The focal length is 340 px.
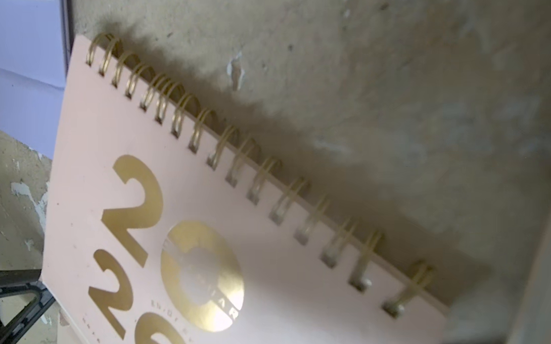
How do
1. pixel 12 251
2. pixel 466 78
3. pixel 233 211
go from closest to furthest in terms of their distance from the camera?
pixel 466 78 → pixel 233 211 → pixel 12 251

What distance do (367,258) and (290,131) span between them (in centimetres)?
3.8

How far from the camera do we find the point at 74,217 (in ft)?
0.487

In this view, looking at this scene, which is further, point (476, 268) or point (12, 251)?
point (12, 251)

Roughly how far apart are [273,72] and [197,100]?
0.099 ft

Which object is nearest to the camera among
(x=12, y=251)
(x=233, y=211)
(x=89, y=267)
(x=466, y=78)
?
(x=466, y=78)

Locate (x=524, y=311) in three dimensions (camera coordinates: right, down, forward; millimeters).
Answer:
(52, 28, 83)

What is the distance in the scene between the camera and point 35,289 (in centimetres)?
18.5

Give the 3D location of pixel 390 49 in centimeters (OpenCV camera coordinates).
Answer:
(2.5, -2.6, 8.6)

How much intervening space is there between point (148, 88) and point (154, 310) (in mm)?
83

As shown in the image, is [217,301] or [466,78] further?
[217,301]

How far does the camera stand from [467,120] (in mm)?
82

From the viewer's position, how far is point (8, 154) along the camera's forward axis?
8.29 inches

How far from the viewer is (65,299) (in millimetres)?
169

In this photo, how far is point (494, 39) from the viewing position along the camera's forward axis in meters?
0.078

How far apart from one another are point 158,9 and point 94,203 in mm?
79

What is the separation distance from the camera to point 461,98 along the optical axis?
0.082 meters

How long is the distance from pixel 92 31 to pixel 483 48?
0.450 feet

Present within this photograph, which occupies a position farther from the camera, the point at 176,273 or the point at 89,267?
the point at 89,267

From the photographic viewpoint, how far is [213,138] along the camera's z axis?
4.15 inches

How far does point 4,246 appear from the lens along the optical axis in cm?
25.2

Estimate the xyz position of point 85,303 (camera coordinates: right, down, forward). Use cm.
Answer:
(-9.9, 6.4, 15.8)
